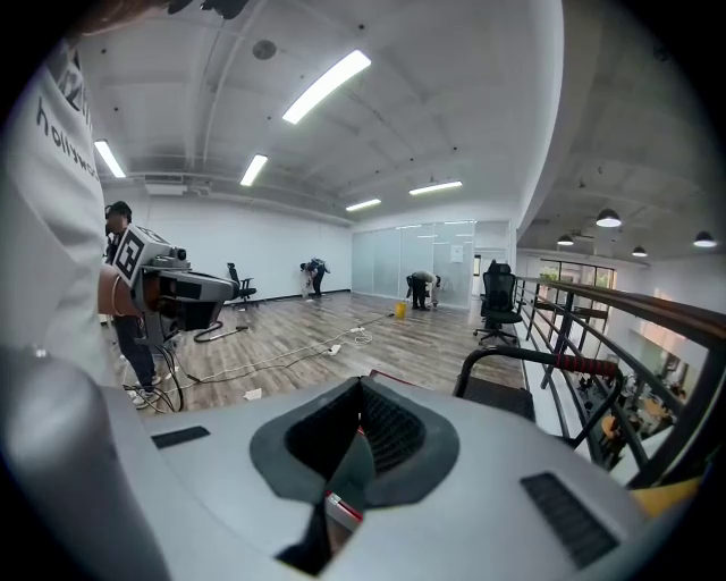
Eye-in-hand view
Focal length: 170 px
Operator: What's the camera depth reading for the spot at [385, 369]?
Options: 0.78 m | 1.67 m
Robot: 1.67 m
Operator: How far from the camera would you say the spot at [217, 404] is?
Options: 0.96 m | 0.55 m
Robot: 0.96 m
Operator: Judging by depth only, is the spot at [379, 186] nearer to the viewer than the spot at [253, 209]?
Options: No | Yes
Robot: No
Operator: Please tell me whether the spot at [261, 336] or the spot at [388, 217] is farther from the camera.
Options: the spot at [261, 336] | the spot at [388, 217]
Robot: the spot at [388, 217]
